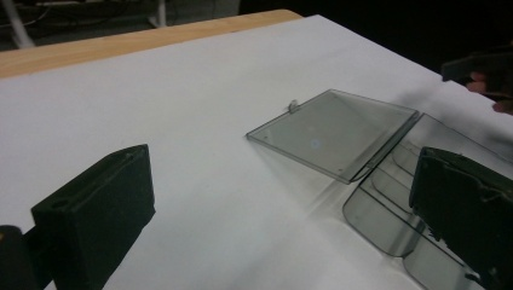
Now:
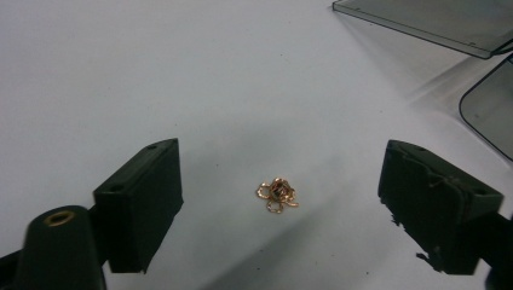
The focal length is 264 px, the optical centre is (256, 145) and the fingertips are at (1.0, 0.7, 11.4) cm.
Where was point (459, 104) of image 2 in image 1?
[342, 210]
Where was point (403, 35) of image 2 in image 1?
[296, 162]
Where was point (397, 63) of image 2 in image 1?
[298, 180]
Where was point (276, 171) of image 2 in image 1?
out of view
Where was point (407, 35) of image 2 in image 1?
[298, 163]
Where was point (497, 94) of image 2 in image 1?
[367, 199]
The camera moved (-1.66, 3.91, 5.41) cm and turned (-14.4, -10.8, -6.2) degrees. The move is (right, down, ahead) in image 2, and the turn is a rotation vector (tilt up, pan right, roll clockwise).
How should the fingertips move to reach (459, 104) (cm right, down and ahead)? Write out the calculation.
In image 1: (342, 210)
Lens distortion: small
Without the rotation = (342, 210) rotated by (14.4, 10.8, 6.2) degrees = (393, 157)
Parallax in x = 393 − 459 = -66 px
Pixels from centre = 393 − 256 = 137 px
Depth = (focal length × move right − pixels from centre × move ahead) ÷ parallax = (264 × (-1.66) − 137 × 5.41) ÷ (-66) = (-438.24 − 741.17) ÷ (-66) = -1179.41 ÷ (-66) = 17.9 cm
Right of the camera = (x − centre x) × depth ÷ focal length = (459 − 256) × 17.9 ÷ 264 = 13.8 cm
Down from the camera = (y − centre y) × depth ÷ focal length = (104 − 145) × 17.9 ÷ 264 = -2.8 cm
From the fingertips = (right, down, depth) − fingertips = (13.8, -2.8, 17.9) − (1.0, 0.7, 11.4) = (12.8, -3.5, 6.5) cm
Would the fingertips close on that exact spot? no
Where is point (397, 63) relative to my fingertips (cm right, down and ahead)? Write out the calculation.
In image 1: (298, 180)
Lens distortion: small
Without the rotation = (298, 180) rotated by (14.4, 10.8, 6.2) degrees = (351, 121)
Parallax in y = 121 − 63 = 58 px
Pixels from centre = 121 − 145 = -24 px
Depth = (focal length × move down − pixels from centre × move ahead) ÷ parallax = (264 × 3.91 − (-24) × 5.41) ÷ 58 = (1032.24 − (-129.84)) ÷ 58 = 1162.08 ÷ 58 = 20.0 cm
Right of the camera = (x − centre x) × depth ÷ focal length = (397 − 256) × 20.0 ÷ 264 = 10.7 cm
Down from the camera = (y − centre y) × depth ÷ focal length = (63 − 145) × 20.0 ÷ 264 = -6.2 cm
From the fingertips = (right, down, depth) − fingertips = (10.7, -6.2, 20.0) − (1.0, 0.7, 11.4) = (9.7, -6.9, 8.6) cm
Would the fingertips close on that exact spot? no
